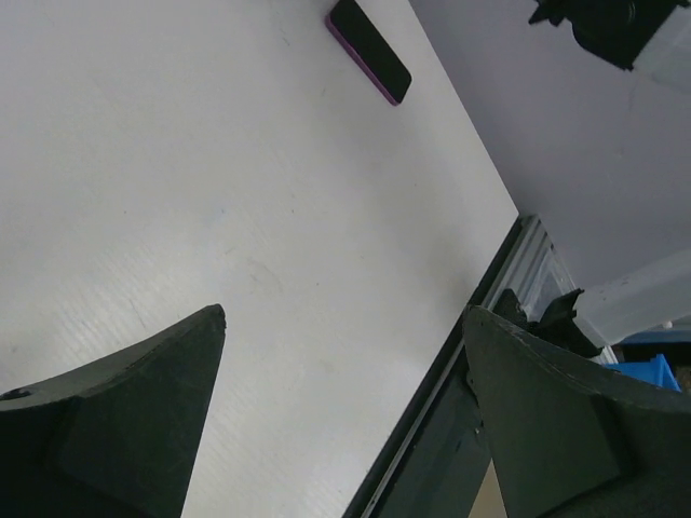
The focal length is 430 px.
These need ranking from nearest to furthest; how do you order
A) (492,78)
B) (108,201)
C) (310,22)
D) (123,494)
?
(123,494) → (108,201) → (310,22) → (492,78)

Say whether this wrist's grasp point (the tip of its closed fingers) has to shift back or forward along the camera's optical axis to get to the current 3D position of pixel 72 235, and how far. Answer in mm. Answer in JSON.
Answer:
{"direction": "forward", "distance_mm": 153}

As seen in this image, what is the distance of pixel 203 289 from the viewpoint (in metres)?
0.358

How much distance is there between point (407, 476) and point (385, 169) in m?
0.365

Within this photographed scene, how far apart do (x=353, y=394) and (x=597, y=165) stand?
1.837 ft

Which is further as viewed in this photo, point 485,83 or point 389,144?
point 485,83

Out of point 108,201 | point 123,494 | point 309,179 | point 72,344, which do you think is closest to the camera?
point 123,494

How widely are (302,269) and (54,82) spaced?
25.2cm

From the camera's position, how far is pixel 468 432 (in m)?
0.547

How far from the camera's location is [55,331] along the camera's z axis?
11.25 inches

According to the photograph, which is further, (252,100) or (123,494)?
(252,100)

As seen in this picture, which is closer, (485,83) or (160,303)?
(160,303)

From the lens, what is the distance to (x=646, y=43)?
1.101 ft

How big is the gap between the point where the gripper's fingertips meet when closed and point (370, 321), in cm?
33.4

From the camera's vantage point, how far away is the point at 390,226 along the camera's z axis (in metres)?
0.528

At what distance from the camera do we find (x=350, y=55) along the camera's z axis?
0.537 metres

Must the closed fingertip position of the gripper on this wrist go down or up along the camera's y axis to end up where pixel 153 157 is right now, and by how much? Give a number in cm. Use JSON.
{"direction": "up", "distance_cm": 10.8}

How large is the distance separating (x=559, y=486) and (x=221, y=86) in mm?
421

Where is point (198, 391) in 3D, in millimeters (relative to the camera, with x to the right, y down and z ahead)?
(-44, 37, 123)

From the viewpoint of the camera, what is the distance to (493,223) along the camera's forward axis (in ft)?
2.284

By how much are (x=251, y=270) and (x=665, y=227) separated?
27.17 inches

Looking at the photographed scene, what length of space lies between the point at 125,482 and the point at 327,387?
0.349 metres

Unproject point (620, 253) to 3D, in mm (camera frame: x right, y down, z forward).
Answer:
(496, -23, 765)

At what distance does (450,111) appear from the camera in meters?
0.669

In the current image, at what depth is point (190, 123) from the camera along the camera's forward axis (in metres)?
0.377

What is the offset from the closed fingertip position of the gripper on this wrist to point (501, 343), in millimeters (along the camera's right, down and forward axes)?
(42, 3, -38)

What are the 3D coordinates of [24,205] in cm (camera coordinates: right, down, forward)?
(-22.2, -4.1, 28.7)
